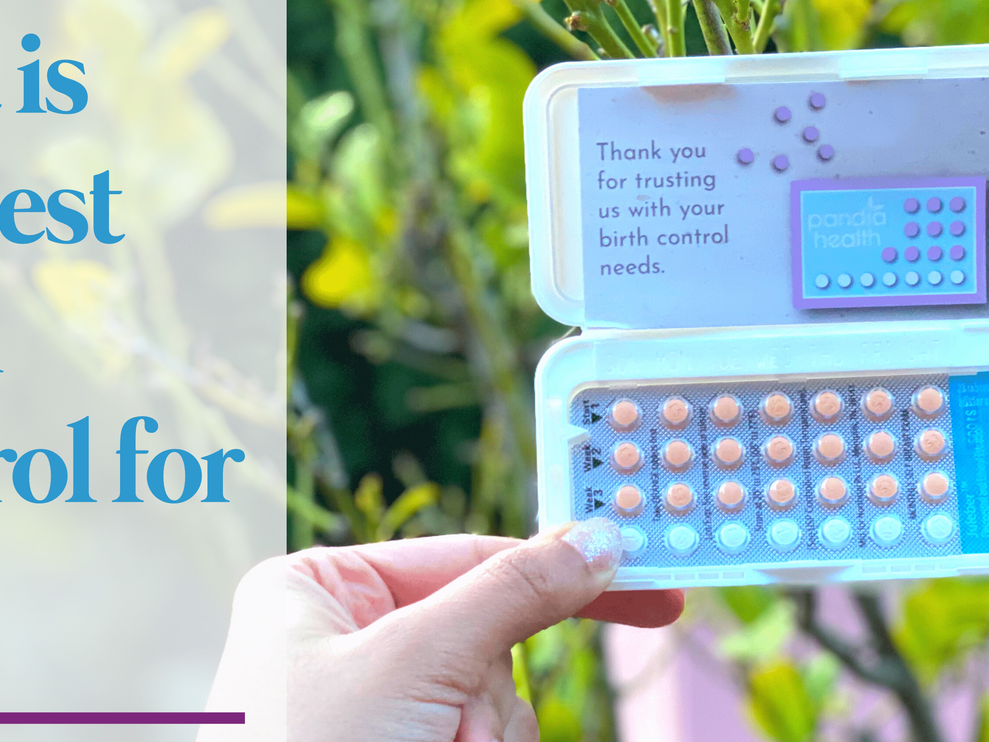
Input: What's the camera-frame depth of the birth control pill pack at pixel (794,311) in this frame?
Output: Close to 363 mm.
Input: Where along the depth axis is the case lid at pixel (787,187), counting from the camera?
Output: Maybe 362 mm.
